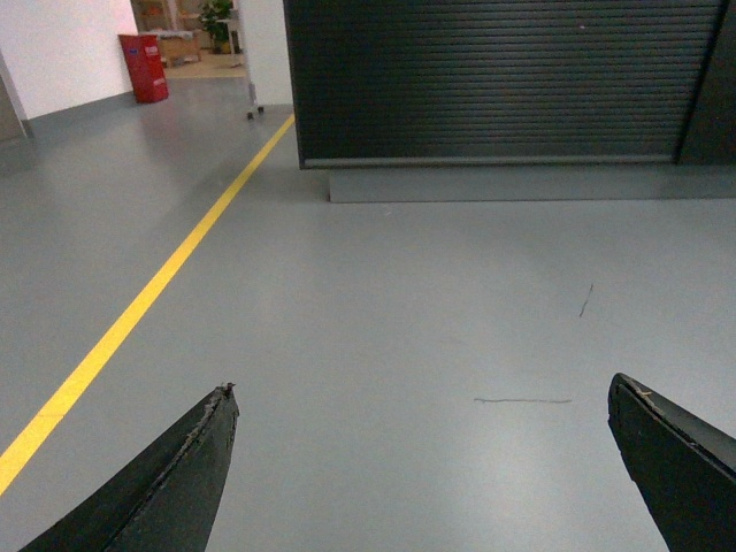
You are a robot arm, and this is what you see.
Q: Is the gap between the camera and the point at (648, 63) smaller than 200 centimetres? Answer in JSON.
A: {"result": true}
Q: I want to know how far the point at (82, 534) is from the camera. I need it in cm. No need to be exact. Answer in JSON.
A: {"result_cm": 6}
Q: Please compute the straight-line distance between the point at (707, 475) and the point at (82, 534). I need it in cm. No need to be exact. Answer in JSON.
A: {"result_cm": 9}
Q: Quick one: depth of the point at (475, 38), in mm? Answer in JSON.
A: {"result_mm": 1433}
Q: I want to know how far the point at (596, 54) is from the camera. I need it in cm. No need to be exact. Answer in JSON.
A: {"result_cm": 145}
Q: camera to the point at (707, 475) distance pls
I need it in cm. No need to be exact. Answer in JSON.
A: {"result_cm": 7}
